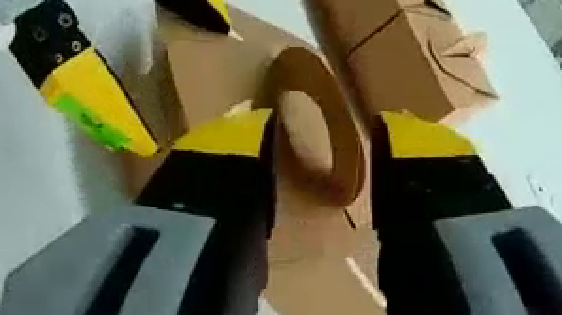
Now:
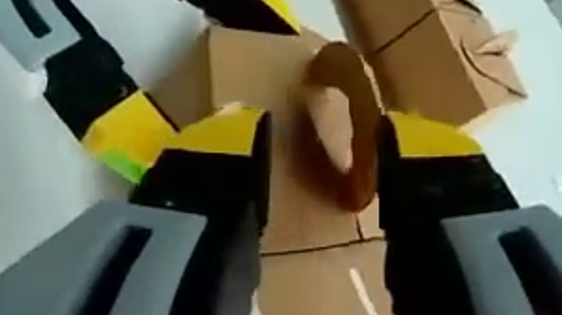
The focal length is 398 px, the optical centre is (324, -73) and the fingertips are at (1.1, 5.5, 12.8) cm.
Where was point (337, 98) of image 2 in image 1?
[307, 97]
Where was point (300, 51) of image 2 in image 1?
[260, 52]
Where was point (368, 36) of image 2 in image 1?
[339, 38]
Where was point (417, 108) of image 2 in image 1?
[407, 108]
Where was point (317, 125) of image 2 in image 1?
[290, 123]
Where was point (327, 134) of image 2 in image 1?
[302, 132]
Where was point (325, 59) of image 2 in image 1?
[289, 58]
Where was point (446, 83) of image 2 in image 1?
[413, 84]
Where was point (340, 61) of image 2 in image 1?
[303, 60]
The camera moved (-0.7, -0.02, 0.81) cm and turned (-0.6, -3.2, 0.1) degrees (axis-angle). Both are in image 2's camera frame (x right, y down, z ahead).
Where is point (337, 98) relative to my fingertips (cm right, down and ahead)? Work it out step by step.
In image 1: (307, 97)
Lens distortion: too large to triangulate
Depth ≈ 16.0 cm
Right of the camera ≈ 0.6 cm
Down from the camera ≈ 7.3 cm
Offset = (right, down, depth) - fingertips = (0.6, 7.3, 16.0) - (1.1, 5.5, 12.8) = (-0.5, 1.8, 3.2) cm
Between the fingers? no
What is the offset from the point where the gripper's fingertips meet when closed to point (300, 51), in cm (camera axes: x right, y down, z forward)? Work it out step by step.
In image 1: (260, 52)
Lens distortion: too large to triangulate
Depth ≈ 17.6 cm
Right of the camera ≈ -1.1 cm
Down from the camera ≈ 5.7 cm
Offset = (right, down, depth) - fingertips = (-1.1, 5.7, 17.6) - (1.1, 5.5, 12.8) = (-2.2, 0.2, 4.8) cm
Between the fingers? no
